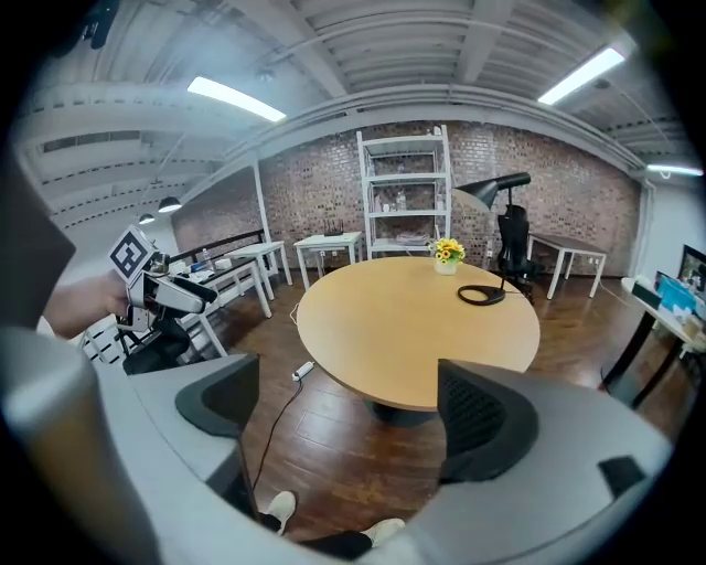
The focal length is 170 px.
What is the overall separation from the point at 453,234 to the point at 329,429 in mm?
2814

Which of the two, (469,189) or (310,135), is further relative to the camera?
(310,135)

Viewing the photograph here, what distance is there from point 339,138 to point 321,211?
4.096ft

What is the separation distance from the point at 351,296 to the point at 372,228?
1987 millimetres

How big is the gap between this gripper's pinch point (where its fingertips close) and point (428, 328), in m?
0.451

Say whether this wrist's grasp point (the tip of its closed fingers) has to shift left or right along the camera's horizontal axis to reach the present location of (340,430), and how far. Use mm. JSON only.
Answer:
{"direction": "left", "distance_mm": 58}

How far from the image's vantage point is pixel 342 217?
2722mm

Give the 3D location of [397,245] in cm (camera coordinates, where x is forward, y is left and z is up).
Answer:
(204.6, -58.6, 41.8)

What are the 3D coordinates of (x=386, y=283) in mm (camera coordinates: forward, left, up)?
(797, -171, -22)

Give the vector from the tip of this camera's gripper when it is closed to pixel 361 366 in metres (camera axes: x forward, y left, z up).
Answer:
(0.274, -0.031, -0.165)

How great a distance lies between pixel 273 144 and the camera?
234.4 cm

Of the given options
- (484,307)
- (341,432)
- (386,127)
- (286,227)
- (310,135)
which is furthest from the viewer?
(286,227)

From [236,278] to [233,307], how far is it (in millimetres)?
523

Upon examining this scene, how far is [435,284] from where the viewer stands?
724 millimetres

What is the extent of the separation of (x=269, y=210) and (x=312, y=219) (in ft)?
3.386

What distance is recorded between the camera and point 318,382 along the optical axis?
3.633 feet

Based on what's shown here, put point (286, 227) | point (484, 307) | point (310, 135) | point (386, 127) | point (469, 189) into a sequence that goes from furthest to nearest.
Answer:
1. point (286, 227)
2. point (310, 135)
3. point (386, 127)
4. point (484, 307)
5. point (469, 189)

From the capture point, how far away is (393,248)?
6.745 feet

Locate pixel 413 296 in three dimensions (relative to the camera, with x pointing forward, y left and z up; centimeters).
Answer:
(65.4, -25.2, -7.3)

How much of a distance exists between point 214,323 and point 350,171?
304.9 centimetres

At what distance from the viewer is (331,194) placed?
8.553 ft

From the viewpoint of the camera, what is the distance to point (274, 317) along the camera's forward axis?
6.469 feet

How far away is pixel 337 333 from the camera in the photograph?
50.7 cm

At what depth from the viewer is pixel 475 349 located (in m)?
0.362

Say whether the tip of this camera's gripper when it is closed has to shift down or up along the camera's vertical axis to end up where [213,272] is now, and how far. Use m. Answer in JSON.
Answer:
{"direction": "up", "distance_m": 0.115}

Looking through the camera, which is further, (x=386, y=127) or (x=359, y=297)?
(x=386, y=127)

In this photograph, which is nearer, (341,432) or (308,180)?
(341,432)
